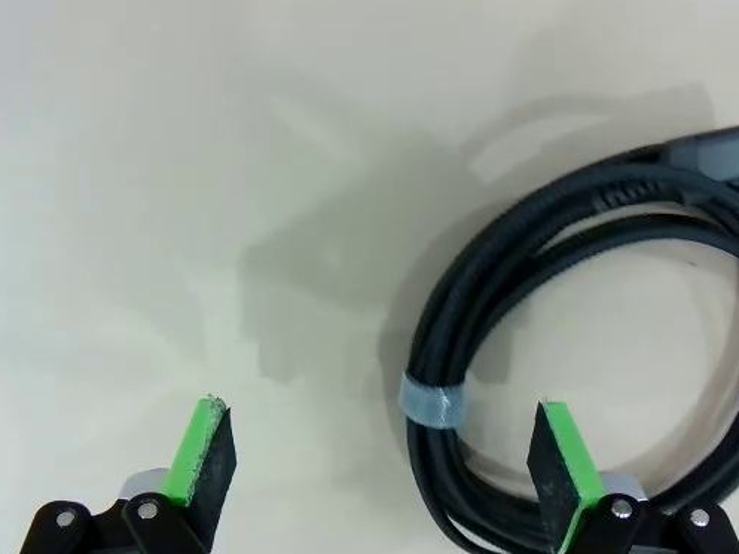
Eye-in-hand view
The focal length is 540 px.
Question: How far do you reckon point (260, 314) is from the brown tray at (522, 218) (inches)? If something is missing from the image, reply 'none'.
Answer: none

